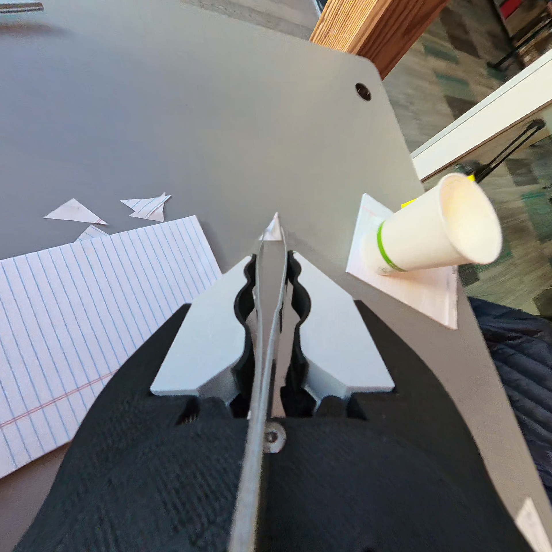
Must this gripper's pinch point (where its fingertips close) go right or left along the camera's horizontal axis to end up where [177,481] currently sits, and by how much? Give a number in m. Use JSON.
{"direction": "left", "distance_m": 0.017}

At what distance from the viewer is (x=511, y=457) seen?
0.332 meters

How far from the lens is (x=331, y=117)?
13.40 inches

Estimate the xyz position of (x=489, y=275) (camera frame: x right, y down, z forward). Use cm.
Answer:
(224.1, -0.8, 242.8)

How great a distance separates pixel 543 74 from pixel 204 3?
82.20 inches

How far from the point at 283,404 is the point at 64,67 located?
14.17 inches

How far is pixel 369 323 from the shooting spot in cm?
8.4

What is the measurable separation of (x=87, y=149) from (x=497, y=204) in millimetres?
4036

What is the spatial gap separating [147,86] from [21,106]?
4.08 inches

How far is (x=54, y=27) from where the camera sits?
207 millimetres

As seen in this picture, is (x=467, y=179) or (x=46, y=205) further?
(x=467, y=179)

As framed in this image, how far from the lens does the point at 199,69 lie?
0.262 metres

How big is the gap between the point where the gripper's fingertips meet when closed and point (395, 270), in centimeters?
18.8

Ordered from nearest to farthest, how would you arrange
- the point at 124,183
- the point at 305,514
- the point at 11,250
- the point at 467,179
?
the point at 305,514 < the point at 11,250 < the point at 124,183 < the point at 467,179

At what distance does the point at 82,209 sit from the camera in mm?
186

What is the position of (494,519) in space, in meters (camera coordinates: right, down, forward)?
(0.040, 0.044, 0.042)

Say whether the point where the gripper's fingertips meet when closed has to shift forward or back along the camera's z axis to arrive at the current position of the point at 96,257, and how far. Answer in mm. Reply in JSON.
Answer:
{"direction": "forward", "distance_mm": 26}

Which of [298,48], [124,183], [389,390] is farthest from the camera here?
[298,48]

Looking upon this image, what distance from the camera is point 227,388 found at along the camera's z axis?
0.229ft

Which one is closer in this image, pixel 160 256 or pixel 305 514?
pixel 305 514

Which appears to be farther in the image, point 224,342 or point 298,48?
point 298,48

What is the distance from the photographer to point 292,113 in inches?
12.19

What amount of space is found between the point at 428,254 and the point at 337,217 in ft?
0.387

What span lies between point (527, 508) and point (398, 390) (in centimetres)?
50.2

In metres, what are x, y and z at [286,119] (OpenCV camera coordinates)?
(0.013, -0.203, 0.301)

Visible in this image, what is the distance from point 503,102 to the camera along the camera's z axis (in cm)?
126.9

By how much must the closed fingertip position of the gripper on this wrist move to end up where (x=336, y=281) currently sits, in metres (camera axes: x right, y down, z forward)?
(0.074, 0.020, 0.124)
